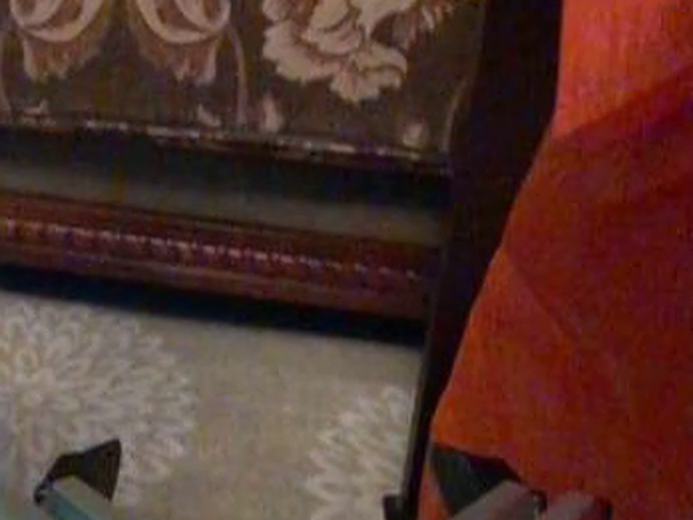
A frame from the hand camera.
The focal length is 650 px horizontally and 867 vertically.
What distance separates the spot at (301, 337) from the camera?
41 in

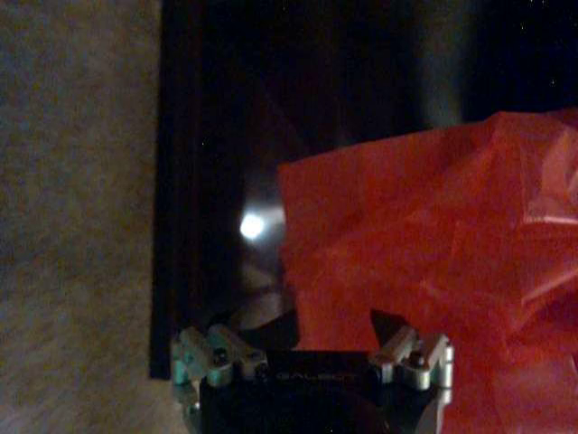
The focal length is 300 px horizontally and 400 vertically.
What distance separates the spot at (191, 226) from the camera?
16 in

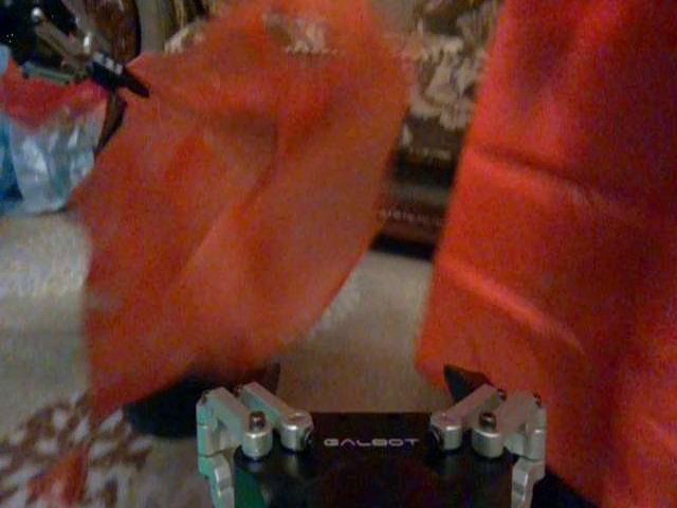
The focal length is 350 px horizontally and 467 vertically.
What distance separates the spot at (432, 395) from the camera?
26 in

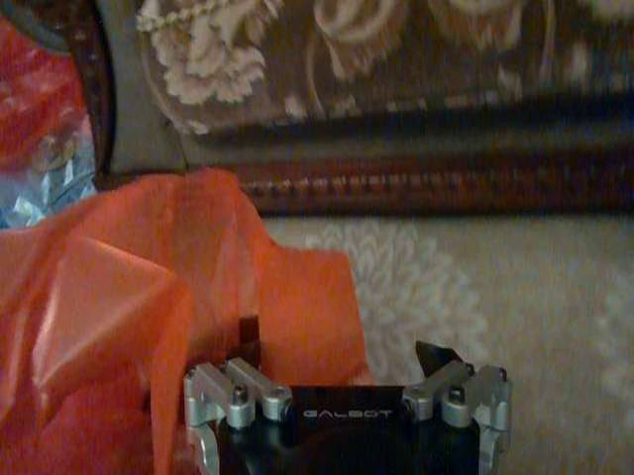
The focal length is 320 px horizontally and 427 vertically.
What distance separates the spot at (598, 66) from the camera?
16 in

